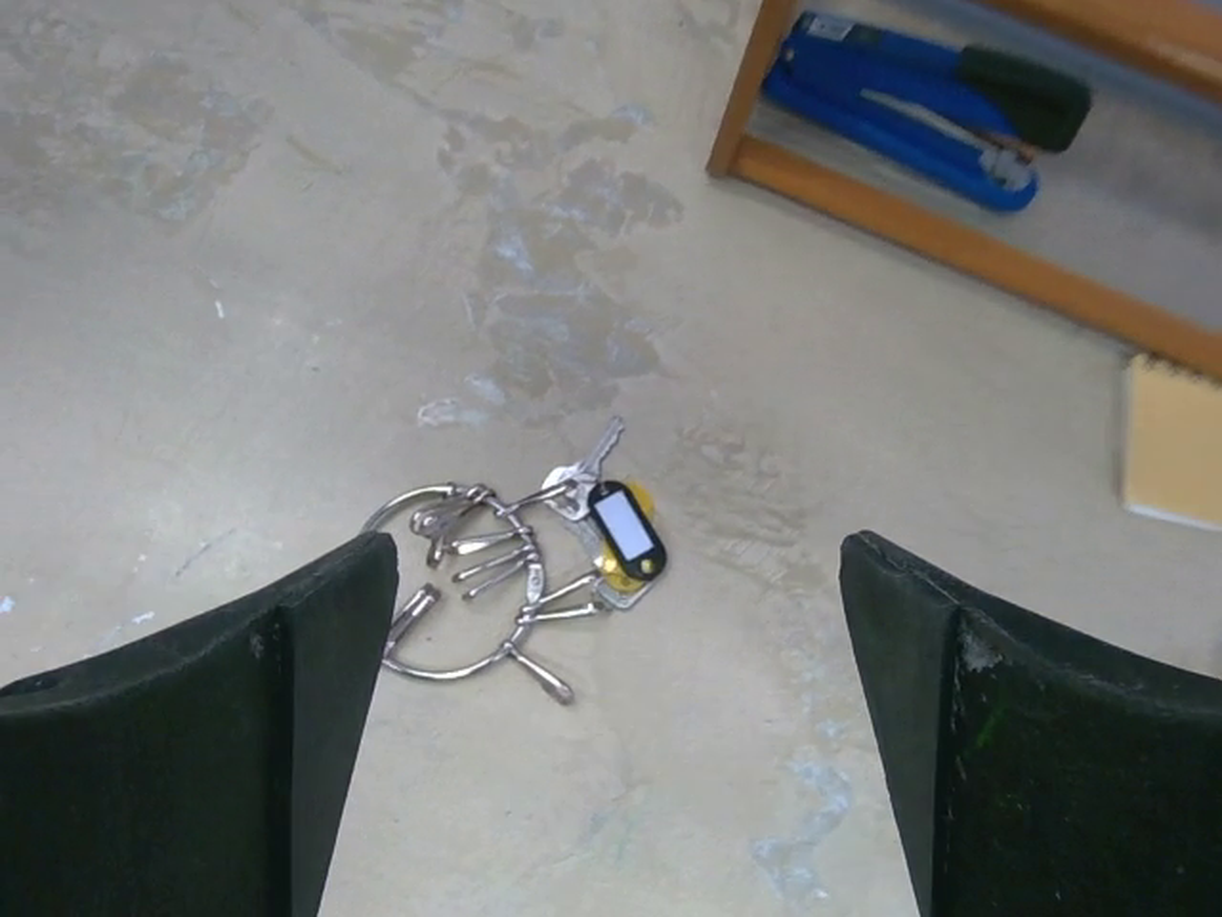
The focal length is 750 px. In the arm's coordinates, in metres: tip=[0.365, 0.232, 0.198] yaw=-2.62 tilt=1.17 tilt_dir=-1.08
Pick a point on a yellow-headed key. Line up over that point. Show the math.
Yellow-headed key: pixel (615, 570)
Where the gripper would land: (588, 621)
Error right in the picture: about 0.012 m
Error up in the picture: about 0.022 m
Picture right, in the arm's axes = (cos(yaw), sin(yaw)) = (cos(-2.62), sin(-2.62)) = (-0.867, -0.498)
Picture up, in the arm's axes = (-sin(yaw), cos(yaw)) = (0.498, -0.867)
Move = error right * picture right + error up * picture up = 0.012 * (-0.867, -0.498) + 0.022 * (0.498, -0.867) = (0.001, -0.025) m
Target = tip + move = (0.365, 0.232) + (0.001, -0.025) = (0.366, 0.207) m
Length of the move = sqrt(0.001^2 + (-0.025)^2) = 0.025 m
Lined up to begin with (within 0.02 m)? 0.025 >= 0.02, so no
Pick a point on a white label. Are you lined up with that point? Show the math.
White label: pixel (627, 530)
Where the gripper would land: (588, 621)
Error right in the picture: about 0.017 m
Error up in the picture: about 0.040 m
Picture right, in the arm's axes = (cos(yaw), sin(yaw)) = (cos(-2.62), sin(-2.62)) = (-0.867, -0.498)
Picture up, in the arm's axes = (-sin(yaw), cos(yaw)) = (0.498, -0.867)
Move = error right * picture right + error up * picture up = 0.017 * (-0.867, -0.498) + 0.040 * (0.498, -0.867) = (0.005, -0.043) m
Target = tip + move = (0.365, 0.232) + (0.005, -0.043) = (0.370, 0.189) m
Length of the move = sqrt(0.005^2 + (-0.043)^2) = 0.043 m
Lined up (within 0.02 m)? 0.043 >= 0.02, so no
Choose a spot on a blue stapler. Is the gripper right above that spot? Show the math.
Blue stapler: pixel (917, 96)
Where the gripper would land: (588, 621)
Error right in the picture: about 0.158 m
Error up in the picture: about 0.248 m
Picture right, in the arm's axes = (cos(yaw), sin(yaw)) = (cos(-2.62), sin(-2.62)) = (-0.867, -0.498)
Picture up, in the arm's axes = (-sin(yaw), cos(yaw)) = (0.498, -0.867)
Move = error right * picture right + error up * picture up = 0.158 * (-0.867, -0.498) + 0.248 * (0.498, -0.867) = (-0.013, -0.294) m
Target = tip + move = (0.365, 0.232) + (-0.013, -0.294) = (0.352, -0.062) m
Length of the move = sqrt((-0.013)^2 + (-0.294)^2) = 0.294 m
Lined up (within 0.02 m)? 0.294 >= 0.02, so no
